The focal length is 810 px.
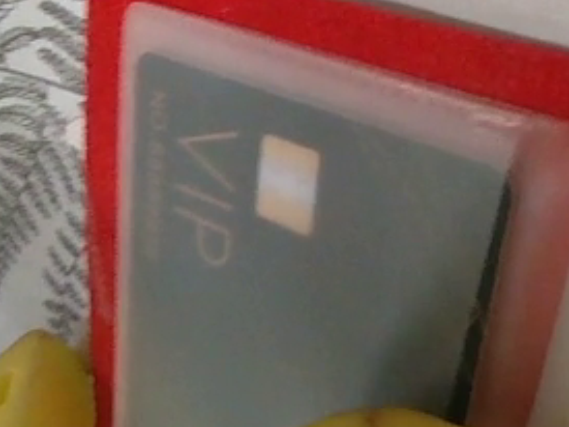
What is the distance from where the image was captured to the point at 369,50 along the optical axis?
89 millimetres

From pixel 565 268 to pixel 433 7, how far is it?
3.1 centimetres

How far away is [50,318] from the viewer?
157 millimetres

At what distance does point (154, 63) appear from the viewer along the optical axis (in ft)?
0.356

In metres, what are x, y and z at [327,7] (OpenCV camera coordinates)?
(0.005, -0.023, 0.091)

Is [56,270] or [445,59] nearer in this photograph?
[445,59]

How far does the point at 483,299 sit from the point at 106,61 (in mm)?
64

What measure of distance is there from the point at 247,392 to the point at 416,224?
0.040 meters

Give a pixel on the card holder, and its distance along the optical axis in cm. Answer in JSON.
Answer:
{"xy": [379, 50], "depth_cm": 8.8}

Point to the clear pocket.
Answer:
[545, 237]

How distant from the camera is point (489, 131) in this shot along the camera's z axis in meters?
0.080

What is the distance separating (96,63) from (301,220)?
42 mm

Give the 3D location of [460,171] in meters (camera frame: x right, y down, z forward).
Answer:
(0.018, -0.004, 0.083)

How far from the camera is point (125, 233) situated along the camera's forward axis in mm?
124

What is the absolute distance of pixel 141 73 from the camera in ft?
0.363

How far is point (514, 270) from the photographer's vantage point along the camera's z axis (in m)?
0.083

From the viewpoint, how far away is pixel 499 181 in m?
0.081

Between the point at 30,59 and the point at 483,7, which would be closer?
the point at 483,7

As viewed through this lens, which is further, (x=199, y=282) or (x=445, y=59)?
(x=199, y=282)
